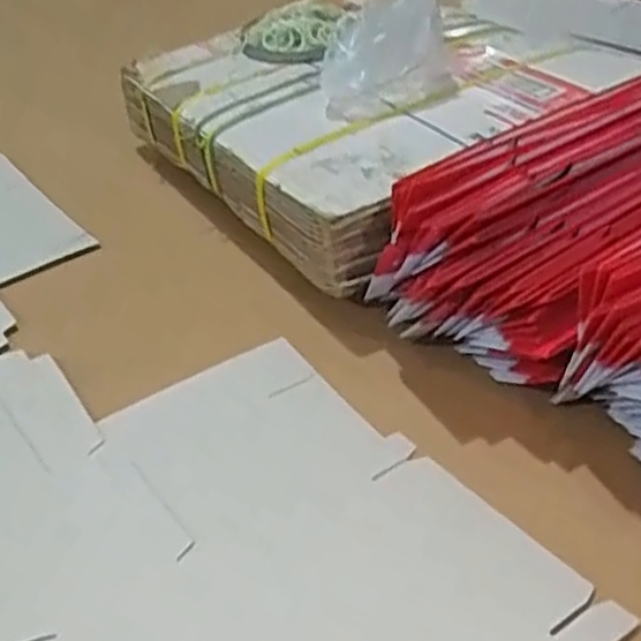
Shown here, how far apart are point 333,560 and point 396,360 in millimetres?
224

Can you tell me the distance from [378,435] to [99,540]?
0.227 meters

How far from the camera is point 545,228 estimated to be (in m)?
0.654

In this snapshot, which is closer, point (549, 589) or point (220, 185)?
point (549, 589)

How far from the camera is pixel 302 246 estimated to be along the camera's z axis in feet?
2.526

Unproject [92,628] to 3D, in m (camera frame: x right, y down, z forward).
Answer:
(-0.148, 0.200, 0.527)

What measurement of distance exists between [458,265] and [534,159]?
13.3cm

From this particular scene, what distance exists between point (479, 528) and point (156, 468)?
25.0 centimetres

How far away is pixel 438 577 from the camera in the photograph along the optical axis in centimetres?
54.5

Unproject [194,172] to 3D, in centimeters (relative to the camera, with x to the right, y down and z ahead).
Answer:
(-14.1, -16.5, 93.5)

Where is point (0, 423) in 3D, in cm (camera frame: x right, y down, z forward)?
(-27.1, 8.8, 70.0)

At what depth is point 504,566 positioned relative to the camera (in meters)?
0.545

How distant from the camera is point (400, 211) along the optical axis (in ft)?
2.244

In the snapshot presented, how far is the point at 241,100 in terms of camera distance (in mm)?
907

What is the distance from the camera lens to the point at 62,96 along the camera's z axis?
1.283 metres

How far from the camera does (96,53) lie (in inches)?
54.33

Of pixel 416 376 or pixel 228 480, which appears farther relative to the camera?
pixel 416 376

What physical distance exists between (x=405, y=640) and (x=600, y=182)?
0.406 m

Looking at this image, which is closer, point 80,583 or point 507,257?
point 80,583

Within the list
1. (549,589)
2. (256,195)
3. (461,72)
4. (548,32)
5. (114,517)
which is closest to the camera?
(549,589)

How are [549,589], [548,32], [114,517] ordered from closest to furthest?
[549,589], [114,517], [548,32]

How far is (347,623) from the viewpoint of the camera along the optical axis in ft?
1.708

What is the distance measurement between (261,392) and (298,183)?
0.197 metres
